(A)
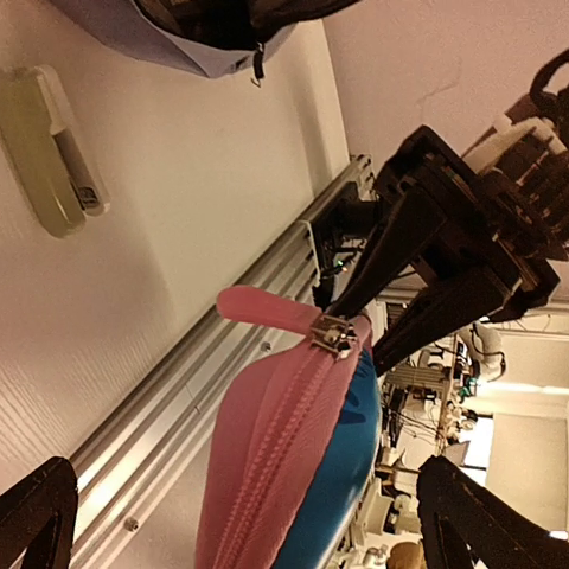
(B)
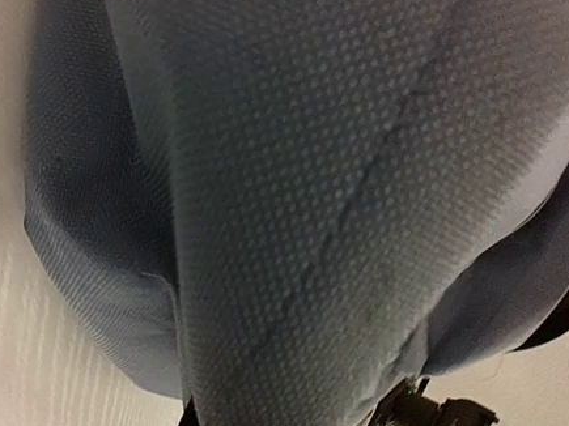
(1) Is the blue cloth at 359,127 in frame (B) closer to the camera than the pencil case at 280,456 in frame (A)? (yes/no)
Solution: yes
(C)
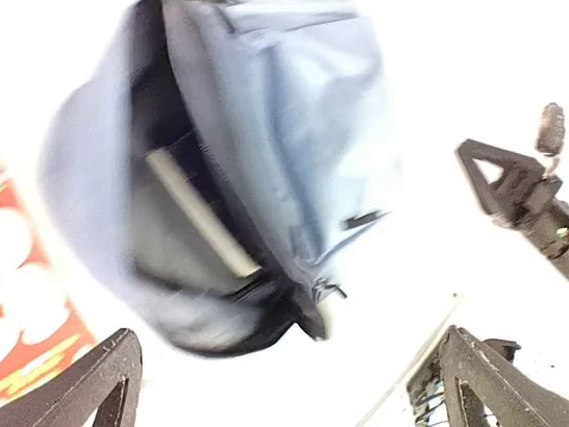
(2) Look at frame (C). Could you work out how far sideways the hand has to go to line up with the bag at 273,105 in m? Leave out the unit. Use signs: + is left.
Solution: +0.021
